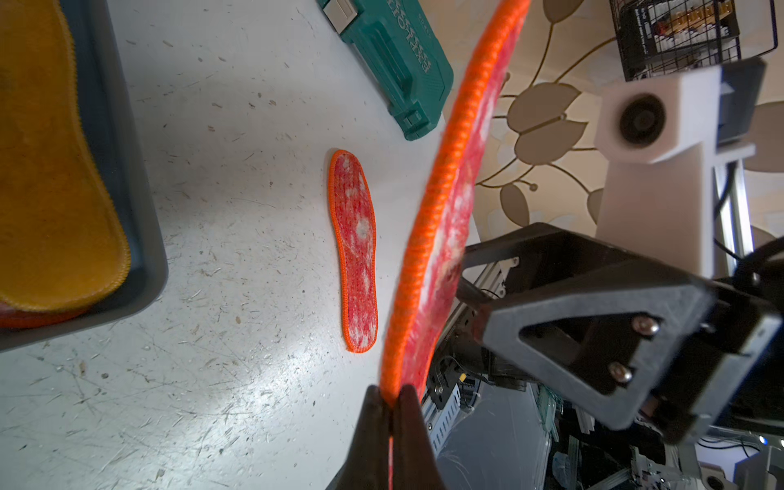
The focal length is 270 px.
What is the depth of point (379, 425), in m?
0.074
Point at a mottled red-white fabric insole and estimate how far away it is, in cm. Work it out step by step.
Position in the image: (352, 215)
Edges: (345, 151), (367, 350)
Apparent size = sqrt((367 - 345)**2 + (350 - 151)**2) = 200 px
Real size ~ 24.2 cm
Depth = focal length * real size / apparent size = 270 * 24.2 / 200 = 32.7 cm
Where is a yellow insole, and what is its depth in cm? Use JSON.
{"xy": [74, 269], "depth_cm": 16.7}
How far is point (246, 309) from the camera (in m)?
0.252
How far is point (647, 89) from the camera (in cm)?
12.3
